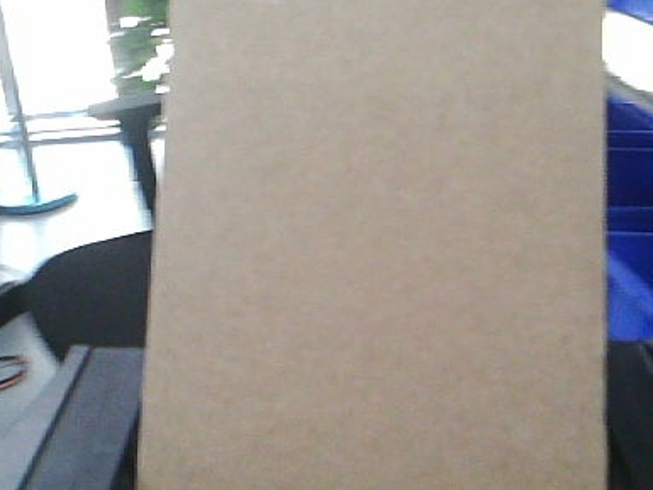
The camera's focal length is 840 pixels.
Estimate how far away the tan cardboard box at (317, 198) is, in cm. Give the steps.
True span ≈ 4.6 cm
Endpoints: (161, 198), (604, 198)
Span in pixels = 604 - 161 = 443 px
Depth = focal length × true span / span in pixels = 840 × 4.6 / 443 = 8.7 cm
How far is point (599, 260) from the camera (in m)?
0.085
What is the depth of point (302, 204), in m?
0.089
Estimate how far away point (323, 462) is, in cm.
8.5
